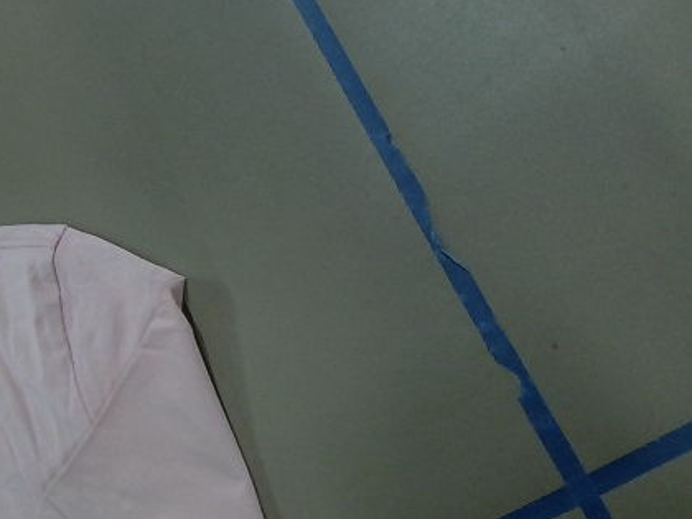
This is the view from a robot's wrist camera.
If I'm looking through this camera, how far away is the spot at [165, 20]? Tell me briefly.
40 cm from the camera.
Which is further off, the spot at [152, 261] or the spot at [486, 88]? Tell me briefly.
That's the spot at [152, 261].
Distance of the spot at [579, 178] relative to the spot at [486, 88]? Tell me briefly.
roughly 6 cm
What is the distance between the camera and the spot at [294, 473]? Tell me briefly.
It's 37 cm away.
